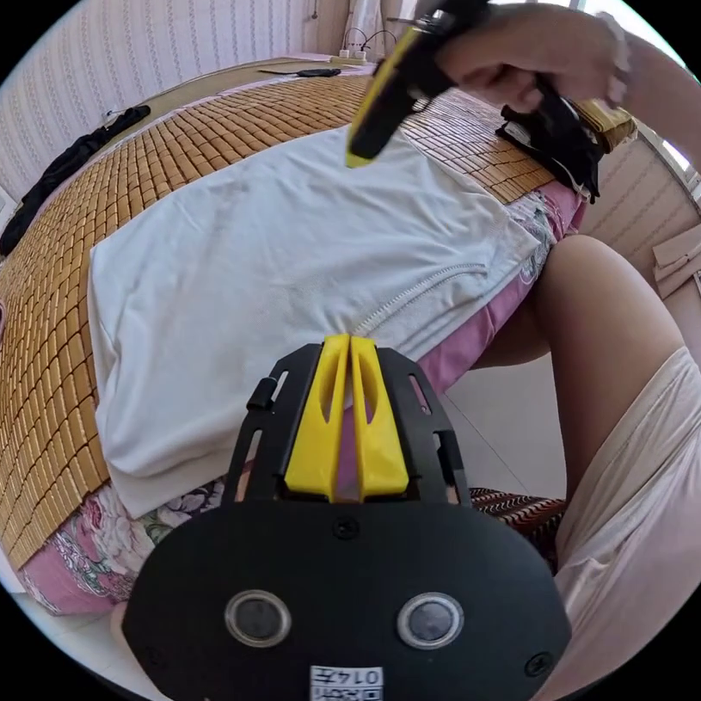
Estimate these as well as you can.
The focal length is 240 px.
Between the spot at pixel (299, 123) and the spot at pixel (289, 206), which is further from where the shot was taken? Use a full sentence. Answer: Of the spot at pixel (289, 206) and the spot at pixel (299, 123), the camera is farther from the spot at pixel (299, 123).
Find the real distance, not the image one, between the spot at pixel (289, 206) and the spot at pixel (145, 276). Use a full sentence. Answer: Taking depth into account, the spot at pixel (289, 206) and the spot at pixel (145, 276) are 18 centimeters apart.
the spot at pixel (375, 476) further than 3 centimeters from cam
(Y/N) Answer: Y
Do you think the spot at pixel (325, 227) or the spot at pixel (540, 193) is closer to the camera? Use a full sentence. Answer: Of the spot at pixel (540, 193) and the spot at pixel (325, 227), the one nearer the lens is the spot at pixel (325, 227).
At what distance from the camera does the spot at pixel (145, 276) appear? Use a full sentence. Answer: Judging by eye, the spot at pixel (145, 276) is 20 centimeters from the camera.
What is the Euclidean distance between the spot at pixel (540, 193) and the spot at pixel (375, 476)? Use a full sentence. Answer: The real-world distance between the spot at pixel (540, 193) and the spot at pixel (375, 476) is approximately 60 centimeters.
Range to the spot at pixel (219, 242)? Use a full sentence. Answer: The camera depth at the spot at pixel (219, 242) is 22 centimeters.
